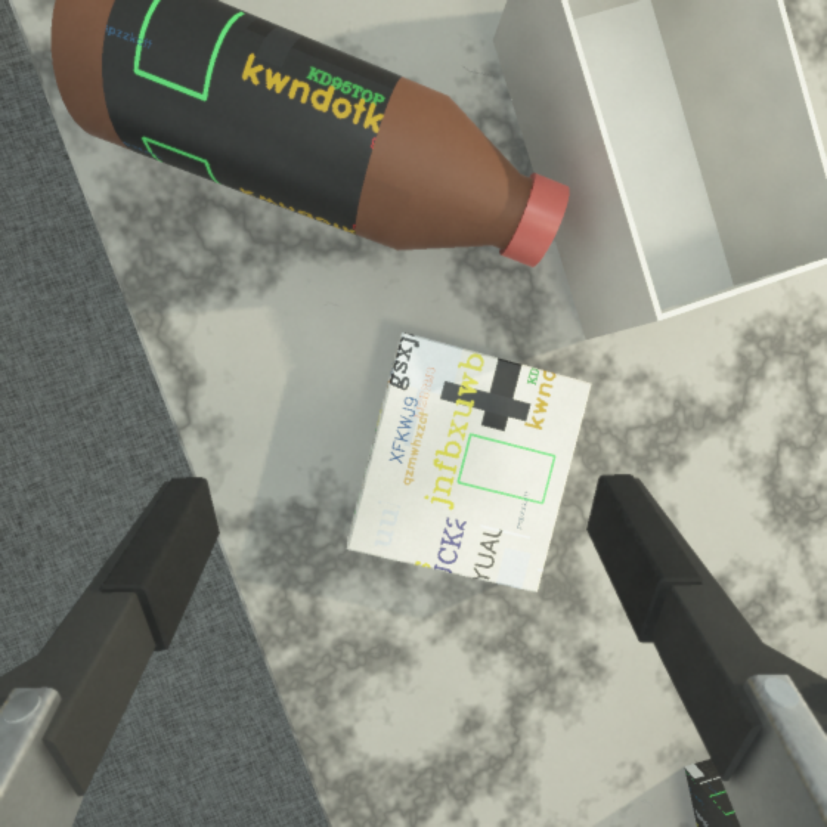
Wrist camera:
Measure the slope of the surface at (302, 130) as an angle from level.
24 degrees
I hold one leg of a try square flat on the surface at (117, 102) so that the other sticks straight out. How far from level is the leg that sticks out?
40 degrees
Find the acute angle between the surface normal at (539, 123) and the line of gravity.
90 degrees
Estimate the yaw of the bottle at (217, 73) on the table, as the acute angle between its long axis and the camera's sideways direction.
19 degrees
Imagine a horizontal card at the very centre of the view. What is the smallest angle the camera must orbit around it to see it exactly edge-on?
84 degrees
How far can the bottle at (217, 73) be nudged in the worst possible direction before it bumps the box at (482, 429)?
0.03m
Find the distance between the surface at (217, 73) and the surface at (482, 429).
0.14m
